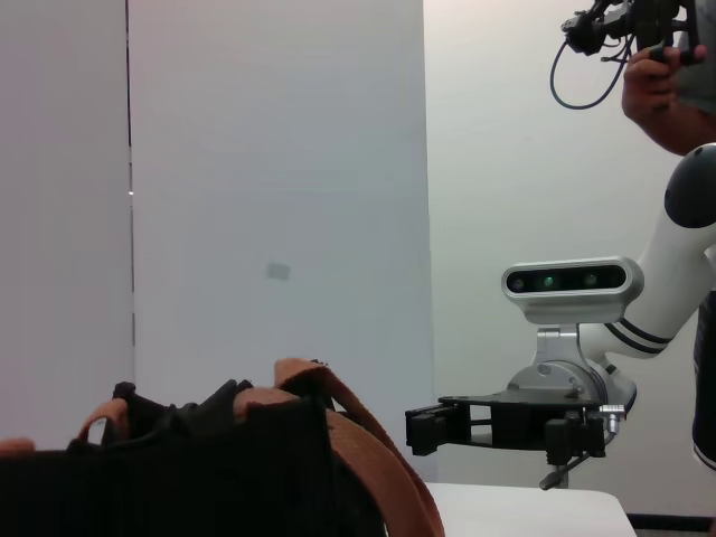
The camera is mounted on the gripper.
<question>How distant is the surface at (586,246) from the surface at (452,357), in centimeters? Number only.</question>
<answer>48.9</answer>
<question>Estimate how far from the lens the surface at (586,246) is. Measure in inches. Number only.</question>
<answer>75.9</answer>
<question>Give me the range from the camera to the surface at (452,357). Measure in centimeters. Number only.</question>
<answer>196.1</answer>
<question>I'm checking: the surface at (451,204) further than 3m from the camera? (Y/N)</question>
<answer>N</answer>
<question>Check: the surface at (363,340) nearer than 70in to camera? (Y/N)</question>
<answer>Y</answer>
